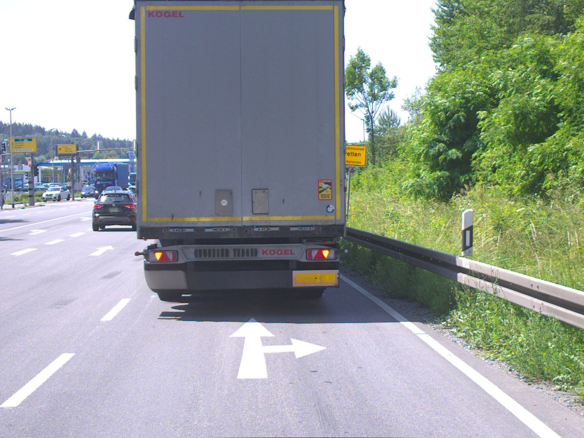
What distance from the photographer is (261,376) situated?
10.4m

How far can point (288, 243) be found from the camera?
18.9 meters

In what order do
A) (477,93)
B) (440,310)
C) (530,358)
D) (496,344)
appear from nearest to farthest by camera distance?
(530,358), (496,344), (440,310), (477,93)

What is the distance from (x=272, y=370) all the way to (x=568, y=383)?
2645mm

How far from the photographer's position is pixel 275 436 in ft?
26.1

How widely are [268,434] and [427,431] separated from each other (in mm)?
1024

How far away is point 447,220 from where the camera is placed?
30723 mm

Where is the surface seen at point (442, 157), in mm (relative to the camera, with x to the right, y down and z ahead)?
(4547, -1837, 37701)

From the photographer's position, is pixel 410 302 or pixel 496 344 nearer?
pixel 496 344

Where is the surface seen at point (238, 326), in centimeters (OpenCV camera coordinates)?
(-61, 123, 1435)

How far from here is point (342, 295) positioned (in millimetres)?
18636

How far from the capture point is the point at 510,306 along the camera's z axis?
12030 mm

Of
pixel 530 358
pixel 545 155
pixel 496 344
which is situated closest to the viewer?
pixel 530 358

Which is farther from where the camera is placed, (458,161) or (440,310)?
(458,161)

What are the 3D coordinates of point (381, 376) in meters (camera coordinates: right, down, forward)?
(0.75, 1.31, 10.49)

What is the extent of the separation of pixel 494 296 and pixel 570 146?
50.9 ft

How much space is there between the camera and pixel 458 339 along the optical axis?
13.3 meters

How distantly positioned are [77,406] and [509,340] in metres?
4.62

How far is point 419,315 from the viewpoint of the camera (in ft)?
51.8

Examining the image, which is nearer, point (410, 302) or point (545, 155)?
point (410, 302)

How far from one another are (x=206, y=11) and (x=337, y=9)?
158 centimetres

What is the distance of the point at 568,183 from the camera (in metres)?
26.2

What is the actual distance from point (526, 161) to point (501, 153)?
221 cm
